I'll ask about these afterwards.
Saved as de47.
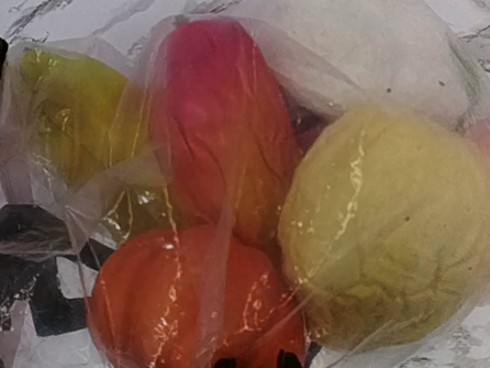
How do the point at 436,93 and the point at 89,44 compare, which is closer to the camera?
the point at 436,93
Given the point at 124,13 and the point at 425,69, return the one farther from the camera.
the point at 124,13
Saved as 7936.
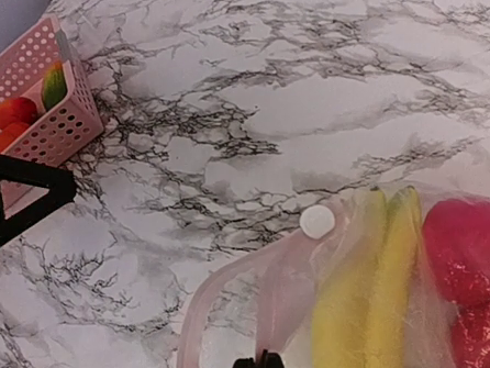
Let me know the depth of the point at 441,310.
22.0 centimeters
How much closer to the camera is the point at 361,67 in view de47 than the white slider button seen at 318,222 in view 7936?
9.5 centimeters
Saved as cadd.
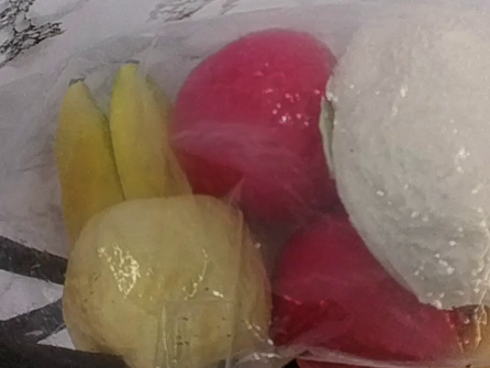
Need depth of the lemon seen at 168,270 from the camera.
8.8 centimeters
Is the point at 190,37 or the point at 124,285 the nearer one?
the point at 124,285
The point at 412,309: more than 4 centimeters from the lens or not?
yes
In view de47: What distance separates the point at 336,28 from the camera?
24.4 centimeters
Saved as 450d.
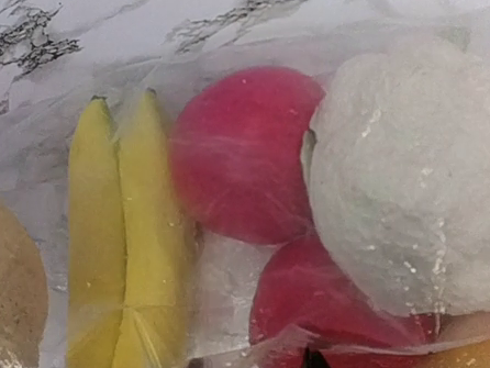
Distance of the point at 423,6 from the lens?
19.8 centimeters
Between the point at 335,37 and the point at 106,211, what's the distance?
15.9 centimeters
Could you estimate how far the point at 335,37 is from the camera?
20.7 centimeters
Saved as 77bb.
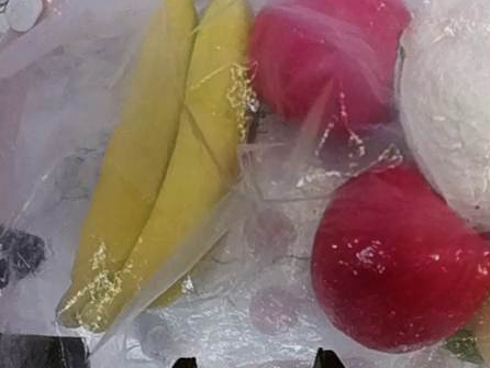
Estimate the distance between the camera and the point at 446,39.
11.8 centimeters
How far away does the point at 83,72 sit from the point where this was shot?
24.0 centimeters
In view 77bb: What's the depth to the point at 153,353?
19.6 centimeters
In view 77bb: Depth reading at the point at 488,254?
11.4 centimeters
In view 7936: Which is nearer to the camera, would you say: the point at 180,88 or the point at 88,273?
the point at 88,273
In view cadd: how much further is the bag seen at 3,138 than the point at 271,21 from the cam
4.4 centimeters
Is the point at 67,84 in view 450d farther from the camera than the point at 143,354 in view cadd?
yes
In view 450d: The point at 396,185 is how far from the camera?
10.5 centimeters
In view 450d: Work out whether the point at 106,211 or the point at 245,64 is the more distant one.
the point at 245,64
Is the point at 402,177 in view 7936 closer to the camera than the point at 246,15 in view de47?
no
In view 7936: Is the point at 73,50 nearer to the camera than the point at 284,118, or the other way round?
the point at 284,118
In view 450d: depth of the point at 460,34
18.9 centimeters
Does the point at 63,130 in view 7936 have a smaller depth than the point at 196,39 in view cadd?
no
